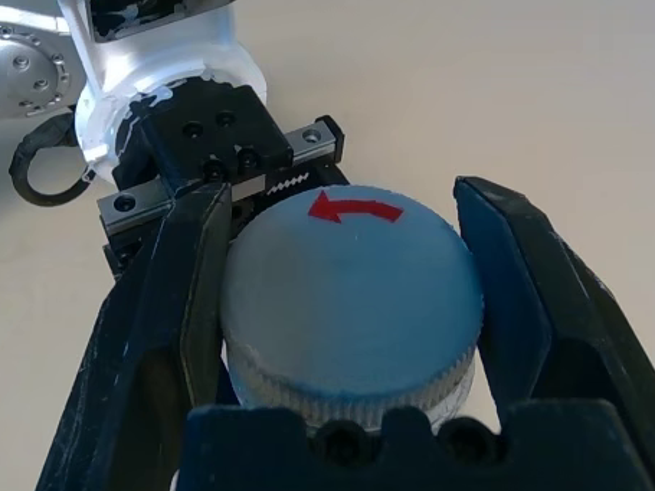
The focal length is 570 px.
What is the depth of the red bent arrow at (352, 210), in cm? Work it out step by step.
Actual span: about 1.8 cm
Edges: (314, 204), (396, 218)
Span in the image = sqrt((396 - 314)^2 + (218 - 204)^2) = 83 px
Distance from the camera = focal length * actual span / span in the image = 570 * 1.8 / 83 = 12.4 cm
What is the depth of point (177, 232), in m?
0.105
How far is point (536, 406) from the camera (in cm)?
6.4
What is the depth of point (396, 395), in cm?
9.3
